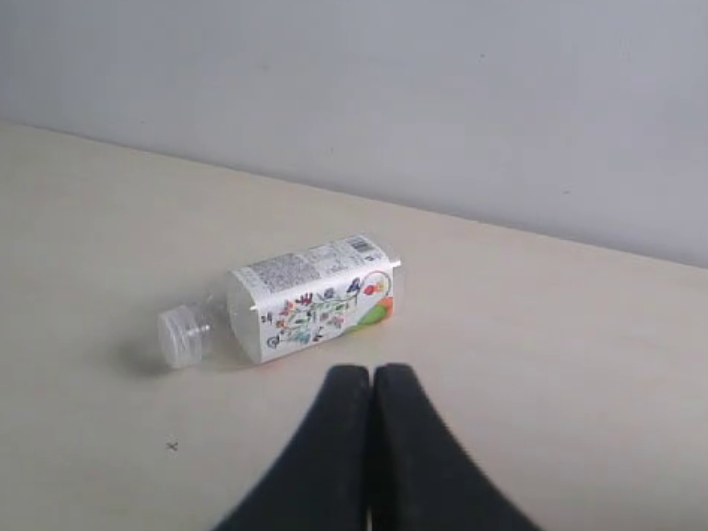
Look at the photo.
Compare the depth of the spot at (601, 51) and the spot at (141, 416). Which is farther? spot at (601, 51)
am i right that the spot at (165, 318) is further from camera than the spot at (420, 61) No
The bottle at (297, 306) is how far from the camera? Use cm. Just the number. 52.4
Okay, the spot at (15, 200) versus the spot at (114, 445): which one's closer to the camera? spot at (114, 445)
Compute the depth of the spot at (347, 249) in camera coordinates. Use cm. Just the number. 56.5
